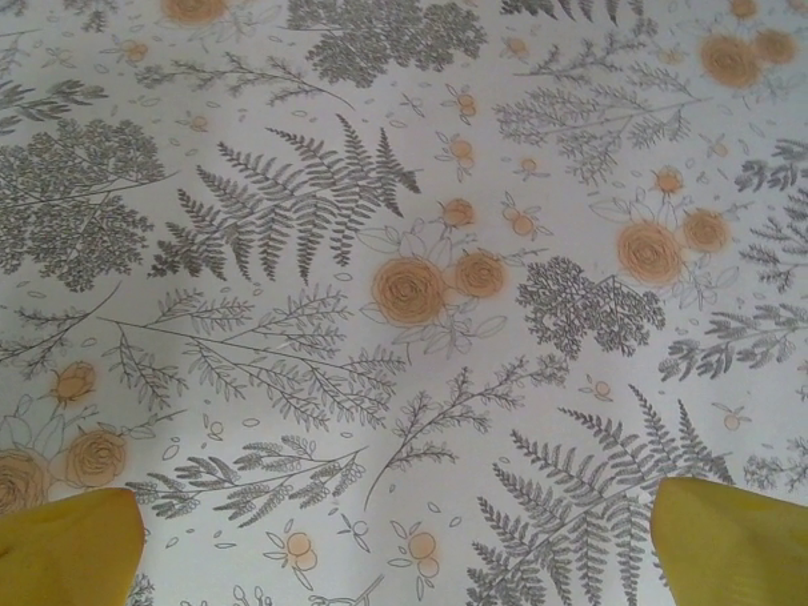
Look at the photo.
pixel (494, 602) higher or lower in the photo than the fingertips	lower
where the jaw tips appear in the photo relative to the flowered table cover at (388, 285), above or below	below
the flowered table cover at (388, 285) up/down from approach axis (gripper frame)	1.4 inches down
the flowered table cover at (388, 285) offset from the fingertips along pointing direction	7.6 inches
